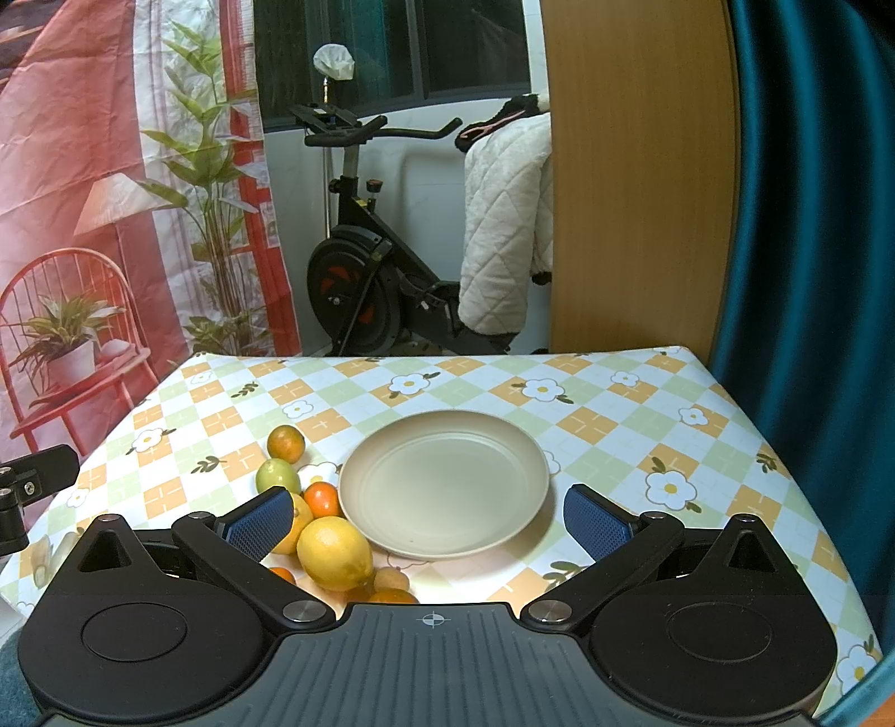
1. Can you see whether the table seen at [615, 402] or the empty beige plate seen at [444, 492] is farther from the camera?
table
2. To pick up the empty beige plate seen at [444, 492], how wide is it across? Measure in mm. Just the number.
196
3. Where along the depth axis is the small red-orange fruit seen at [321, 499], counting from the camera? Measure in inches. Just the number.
14.3
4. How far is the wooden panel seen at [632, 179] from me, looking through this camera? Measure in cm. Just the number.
53.8
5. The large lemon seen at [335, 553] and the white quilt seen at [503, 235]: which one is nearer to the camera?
large lemon
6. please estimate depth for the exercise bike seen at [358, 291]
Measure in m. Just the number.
1.394
